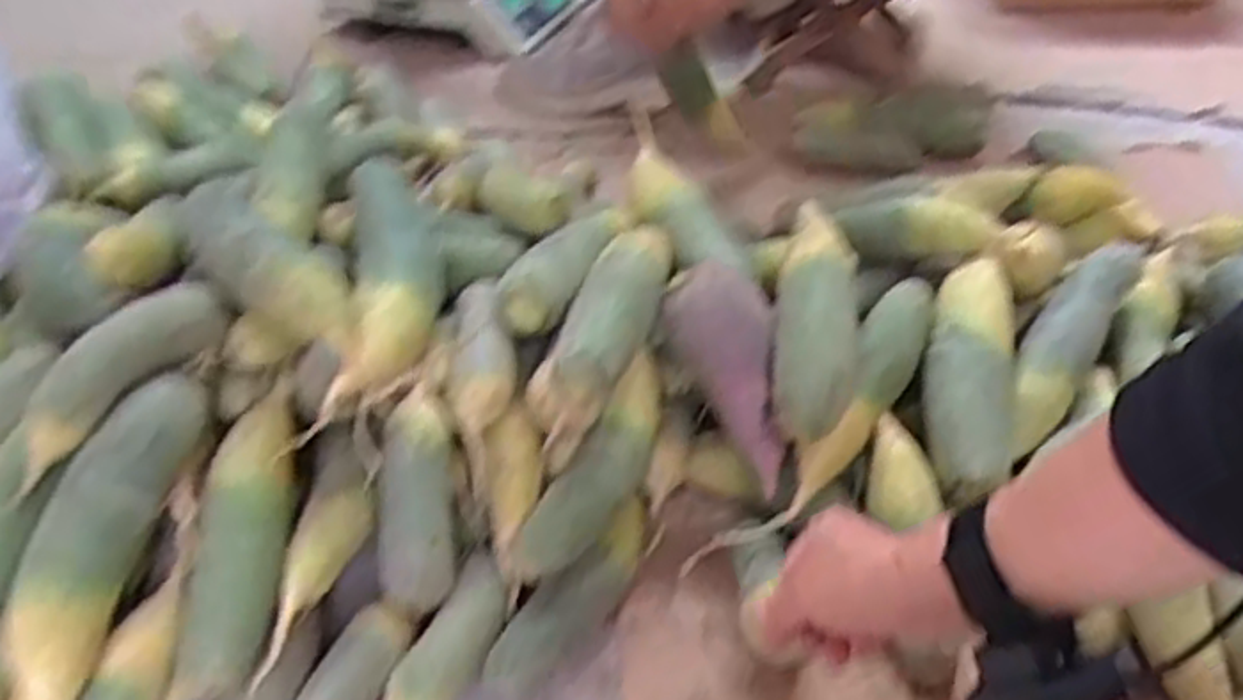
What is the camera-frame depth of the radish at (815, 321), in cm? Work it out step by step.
Opposite edges: (816, 202), (807, 442)
True size across the line of sight ≈ 18.1 cm
Size in the image = √((816 − 807)² + (442 − 202)²) = 240 px
Focal length ≈ 1090 px
Depth = focal length × true size / size in the image = 1090 × 18.1 / 240 = 82.2 cm
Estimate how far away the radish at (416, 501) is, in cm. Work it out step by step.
Opposite edges: (416, 389), (416, 613)
True size across the line of sight ≈ 15.8 cm
Size in the image = 613 − 389 = 224 px
Depth = focal length × true size / size in the image = 1090 × 15.8 / 224 = 76.9 cm
